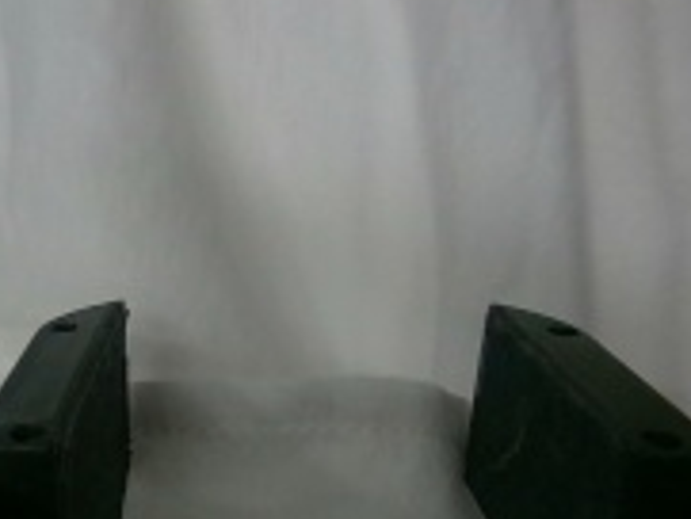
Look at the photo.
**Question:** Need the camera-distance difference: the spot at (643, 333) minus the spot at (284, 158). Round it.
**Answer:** Approx. -2 cm

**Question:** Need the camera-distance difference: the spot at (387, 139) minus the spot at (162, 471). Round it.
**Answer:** Approx. 4 cm

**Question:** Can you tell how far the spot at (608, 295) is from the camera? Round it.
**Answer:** Approx. 15 cm

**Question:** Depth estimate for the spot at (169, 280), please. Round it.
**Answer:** Approx. 16 cm

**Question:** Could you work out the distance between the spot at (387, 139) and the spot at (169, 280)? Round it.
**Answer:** Approx. 5 cm

